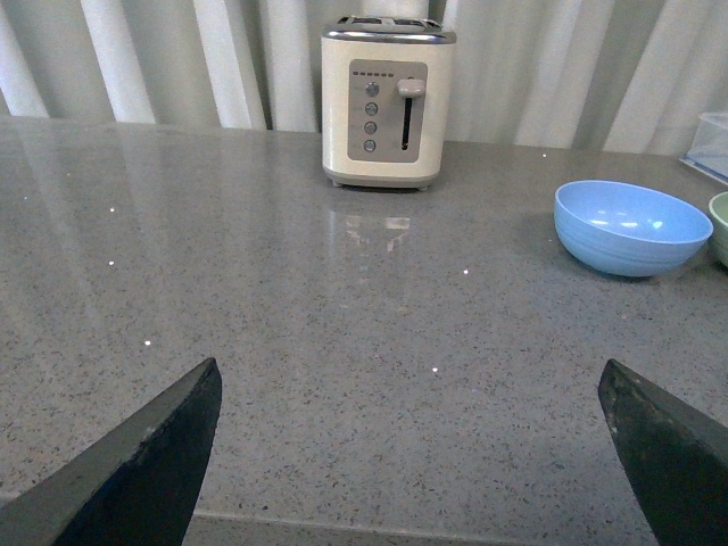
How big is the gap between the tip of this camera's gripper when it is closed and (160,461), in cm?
5.1

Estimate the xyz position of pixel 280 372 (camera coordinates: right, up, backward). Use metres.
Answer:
(-0.055, -0.062, -0.302)

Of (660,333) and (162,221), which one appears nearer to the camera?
(660,333)

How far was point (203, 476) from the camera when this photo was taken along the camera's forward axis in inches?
3.61

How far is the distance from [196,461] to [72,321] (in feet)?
1.027

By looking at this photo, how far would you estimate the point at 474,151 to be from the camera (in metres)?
0.745

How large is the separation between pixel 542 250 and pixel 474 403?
0.756 ft

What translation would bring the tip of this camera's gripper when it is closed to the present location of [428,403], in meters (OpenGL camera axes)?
(0.032, -0.056, -0.182)

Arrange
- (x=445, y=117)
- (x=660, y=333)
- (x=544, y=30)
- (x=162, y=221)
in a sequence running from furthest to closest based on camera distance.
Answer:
(x=544, y=30), (x=445, y=117), (x=162, y=221), (x=660, y=333)

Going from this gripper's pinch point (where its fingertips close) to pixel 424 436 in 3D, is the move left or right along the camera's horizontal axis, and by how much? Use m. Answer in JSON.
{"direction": "right", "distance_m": 0.027}

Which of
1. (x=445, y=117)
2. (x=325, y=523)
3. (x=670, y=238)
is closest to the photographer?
(x=325, y=523)

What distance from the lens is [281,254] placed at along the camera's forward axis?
43.7 centimetres

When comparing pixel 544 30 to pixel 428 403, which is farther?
pixel 544 30

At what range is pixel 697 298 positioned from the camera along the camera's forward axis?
395 millimetres

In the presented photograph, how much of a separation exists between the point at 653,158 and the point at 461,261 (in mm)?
533

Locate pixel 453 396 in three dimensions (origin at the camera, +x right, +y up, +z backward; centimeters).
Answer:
(5.7, -7.5, -28.9)

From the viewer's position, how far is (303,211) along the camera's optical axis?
0.524 meters

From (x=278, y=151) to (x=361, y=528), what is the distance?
23.60 inches

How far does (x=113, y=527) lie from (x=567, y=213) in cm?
41.0

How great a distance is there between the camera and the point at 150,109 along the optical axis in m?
0.812

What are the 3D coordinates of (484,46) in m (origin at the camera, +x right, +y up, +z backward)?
(0.188, 0.364, -0.703)

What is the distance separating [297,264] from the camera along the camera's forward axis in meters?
0.421

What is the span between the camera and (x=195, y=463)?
8.7cm

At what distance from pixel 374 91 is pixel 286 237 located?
188 mm

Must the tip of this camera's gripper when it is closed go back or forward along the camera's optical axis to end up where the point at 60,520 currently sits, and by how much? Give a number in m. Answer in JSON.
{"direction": "back", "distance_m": 0.044}

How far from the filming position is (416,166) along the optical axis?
54.0 cm
